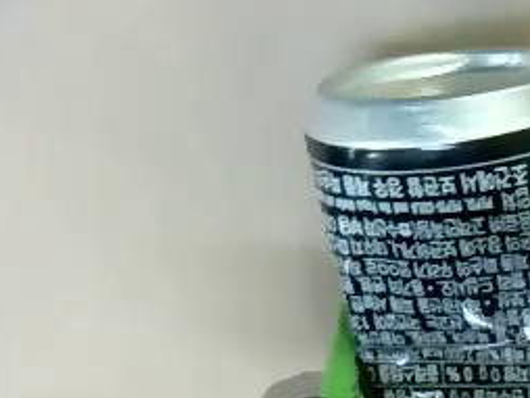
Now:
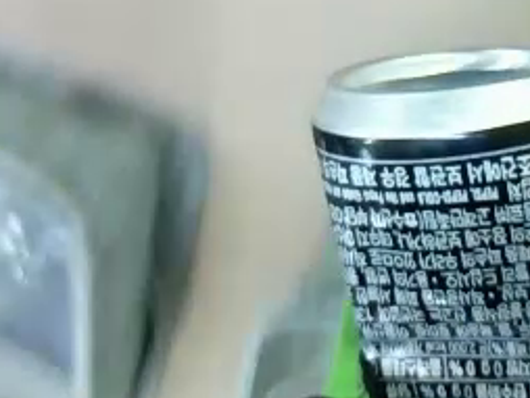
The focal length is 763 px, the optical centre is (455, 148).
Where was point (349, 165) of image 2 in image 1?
moved
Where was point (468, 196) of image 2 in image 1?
moved
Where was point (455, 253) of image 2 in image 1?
moved
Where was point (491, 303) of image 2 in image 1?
moved
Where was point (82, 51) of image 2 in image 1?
out of view
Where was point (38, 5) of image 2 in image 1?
out of view
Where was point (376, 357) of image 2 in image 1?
moved
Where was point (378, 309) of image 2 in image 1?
moved
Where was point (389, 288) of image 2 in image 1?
moved
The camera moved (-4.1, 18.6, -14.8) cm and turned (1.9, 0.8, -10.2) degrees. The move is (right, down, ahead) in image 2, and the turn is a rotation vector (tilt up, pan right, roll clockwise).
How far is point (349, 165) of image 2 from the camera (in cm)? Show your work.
In image 1: it moved, so can't triangulate
Depth ~ 11.7 cm
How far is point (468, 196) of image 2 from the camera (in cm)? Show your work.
In image 1: it moved, so can't triangulate
Depth ~ 11.6 cm
